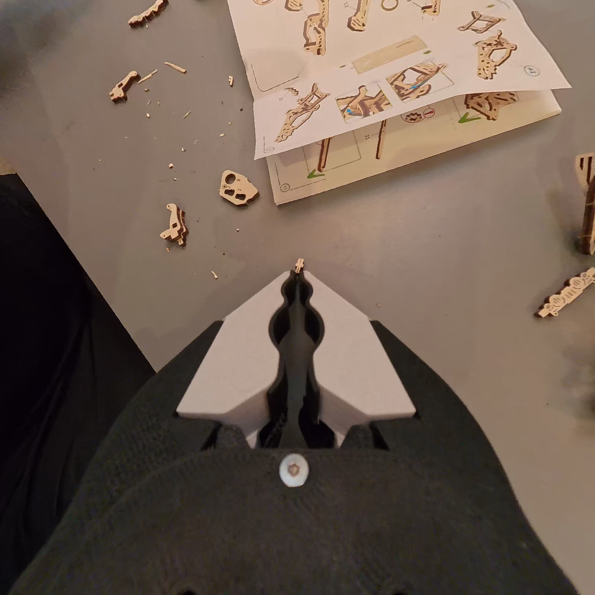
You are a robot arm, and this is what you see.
Need to know if the spot at [546, 547] is further from the camera than the spot at [407, 423]. Answer: Yes.
What's the range from the camera to the spot at [487, 294]? No need to be exact. Answer: 0.13 m.
Estimate depth: the spot at [212, 15]. No need to be exact. Answer: 0.21 m.
What depth does the camera see the spot at [205, 308] at? No need to be exact. Answer: 0.17 m.
